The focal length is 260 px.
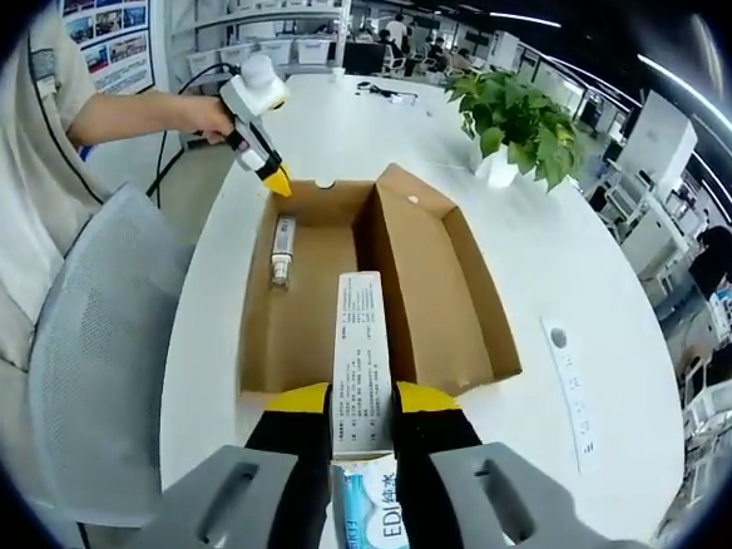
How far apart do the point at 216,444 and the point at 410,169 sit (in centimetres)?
63.6

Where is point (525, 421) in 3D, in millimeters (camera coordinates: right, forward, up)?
(218, 270, -202)

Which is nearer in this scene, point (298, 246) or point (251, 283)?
point (251, 283)

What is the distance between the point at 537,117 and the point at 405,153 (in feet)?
1.168

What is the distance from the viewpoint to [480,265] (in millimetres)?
364

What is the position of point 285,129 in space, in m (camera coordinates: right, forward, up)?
(-0.235, 0.662, 0.422)

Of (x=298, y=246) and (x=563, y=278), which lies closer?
(x=298, y=246)

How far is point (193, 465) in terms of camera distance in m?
0.189

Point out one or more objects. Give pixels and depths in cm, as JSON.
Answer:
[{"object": "open shoe box", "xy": [464, 287], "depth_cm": 36.8}]

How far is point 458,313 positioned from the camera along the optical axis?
31.5 cm

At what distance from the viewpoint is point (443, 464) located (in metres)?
0.056

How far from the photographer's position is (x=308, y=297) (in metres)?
0.344

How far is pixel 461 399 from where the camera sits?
28.9 centimetres

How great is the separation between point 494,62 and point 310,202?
671.6cm

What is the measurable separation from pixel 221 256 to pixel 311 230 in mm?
152

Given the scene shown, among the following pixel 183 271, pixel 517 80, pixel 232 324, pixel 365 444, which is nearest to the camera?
pixel 365 444

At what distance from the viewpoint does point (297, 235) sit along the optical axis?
1.330 feet

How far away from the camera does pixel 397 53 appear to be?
12.427 ft
